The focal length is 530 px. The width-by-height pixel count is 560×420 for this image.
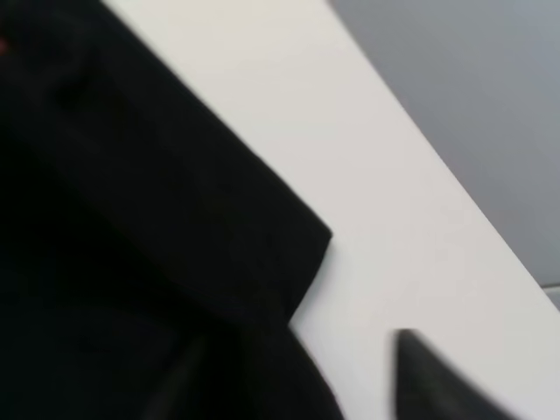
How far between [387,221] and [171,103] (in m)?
0.09

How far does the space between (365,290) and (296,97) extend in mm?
76

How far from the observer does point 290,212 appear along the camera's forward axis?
0.597 feet

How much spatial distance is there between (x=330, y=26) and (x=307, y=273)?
0.340ft

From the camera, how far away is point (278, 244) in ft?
0.58

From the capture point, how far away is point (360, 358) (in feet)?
0.61

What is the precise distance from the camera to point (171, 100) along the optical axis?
6.70 inches

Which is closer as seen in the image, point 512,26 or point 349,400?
point 349,400

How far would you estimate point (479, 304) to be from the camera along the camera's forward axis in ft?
0.73

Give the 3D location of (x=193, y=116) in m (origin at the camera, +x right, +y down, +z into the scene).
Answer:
(-0.028, -0.032, 0.172)

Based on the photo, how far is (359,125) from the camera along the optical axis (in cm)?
21.1

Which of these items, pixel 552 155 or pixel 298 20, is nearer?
pixel 298 20

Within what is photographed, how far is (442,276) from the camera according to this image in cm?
21.5

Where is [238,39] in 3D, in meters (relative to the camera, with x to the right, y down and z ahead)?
(-0.014, -0.062, 0.189)

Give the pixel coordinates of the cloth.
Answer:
(115, 228)

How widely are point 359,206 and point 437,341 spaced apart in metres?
0.06

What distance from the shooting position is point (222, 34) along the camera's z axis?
186 mm
